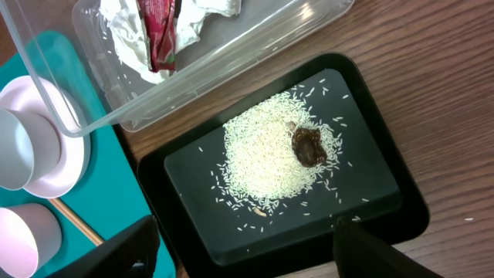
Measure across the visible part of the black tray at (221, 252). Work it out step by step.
Physical size ~ 27.8 cm
Edges: (171, 244), (390, 135)
Apparent size = sqrt((390 - 171)**2 + (244 - 135)**2) = 245 px
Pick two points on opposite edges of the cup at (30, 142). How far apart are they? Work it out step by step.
Physical size ~ 10.4 cm
Edges: (30, 112), (30, 182)
Apparent size = 182 - 112 = 70 px
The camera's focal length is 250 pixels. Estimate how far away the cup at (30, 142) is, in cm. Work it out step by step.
Depth = focal length * physical size / apparent size = 250 * 10.4 / 70 = 37.1 cm
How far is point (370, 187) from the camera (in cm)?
26.5
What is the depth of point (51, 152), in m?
0.37
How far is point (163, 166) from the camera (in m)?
0.34
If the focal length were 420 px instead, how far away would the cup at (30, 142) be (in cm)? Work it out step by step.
Depth = focal length * physical size / apparent size = 420 * 10.4 / 70 = 62.4 cm
